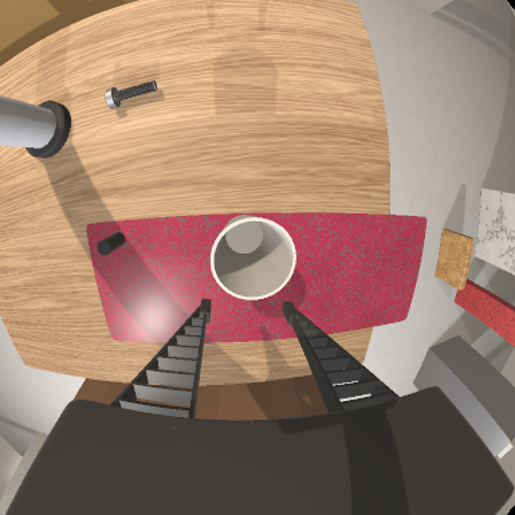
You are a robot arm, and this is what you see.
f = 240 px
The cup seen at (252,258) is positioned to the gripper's right.
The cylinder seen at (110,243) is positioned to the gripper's left.
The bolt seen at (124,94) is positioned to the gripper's left.
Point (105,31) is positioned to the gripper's left.
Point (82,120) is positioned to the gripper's left.
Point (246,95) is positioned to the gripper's right.
